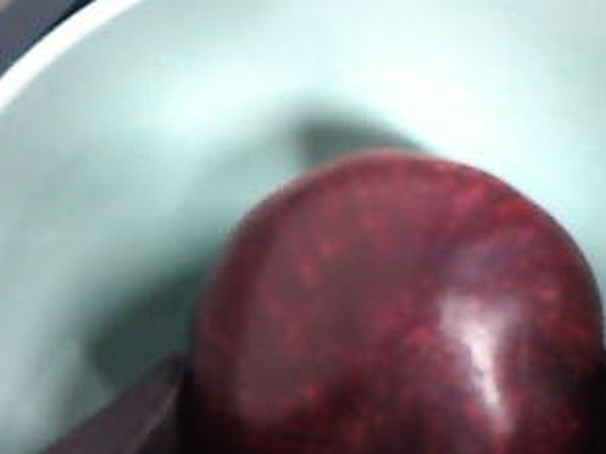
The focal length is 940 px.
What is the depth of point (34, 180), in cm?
12.9
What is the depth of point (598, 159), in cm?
14.6
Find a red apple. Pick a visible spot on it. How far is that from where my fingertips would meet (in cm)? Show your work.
Where the fingertips would meet: pixel (406, 378), depth ≈ 12.3 cm
Red apple: pixel (398, 332), depth ≈ 10.4 cm
Forward = object depth - fingertip depth = 10.4 - 12.3 = -1.9 cm
Right of the fingertips ≈ -0.1 cm
Down from the fingertips ≈ -1.0 cm
Straight-line distance = √(forward² + right² + down²) = √((-1.9)² + (-0.1)² + (-1.0)²) = 2.1 cm
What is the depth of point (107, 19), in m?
0.12
